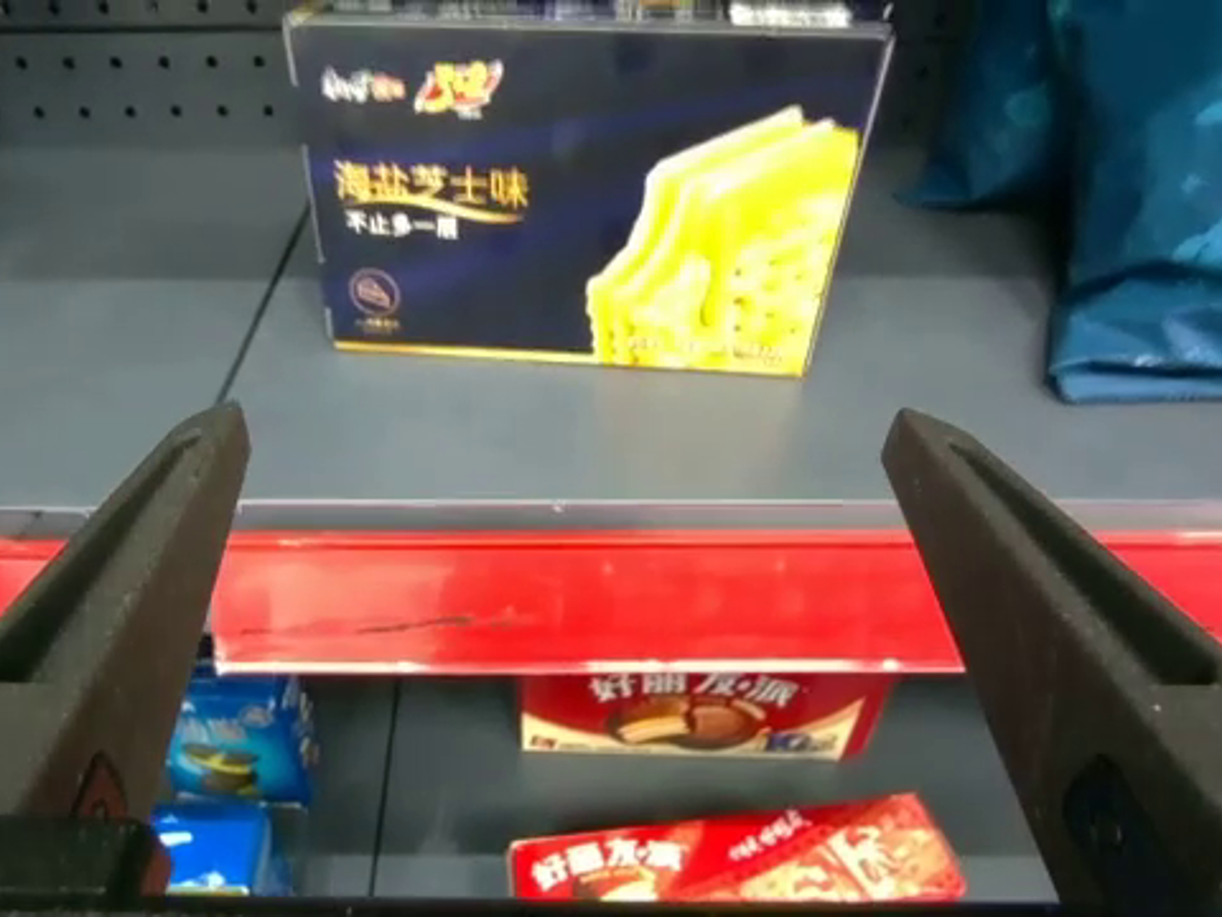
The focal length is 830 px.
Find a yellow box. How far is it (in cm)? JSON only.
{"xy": [591, 217], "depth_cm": 26.4}
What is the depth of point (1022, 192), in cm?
39.9
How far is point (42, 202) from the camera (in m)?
0.40
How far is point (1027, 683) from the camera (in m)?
0.09
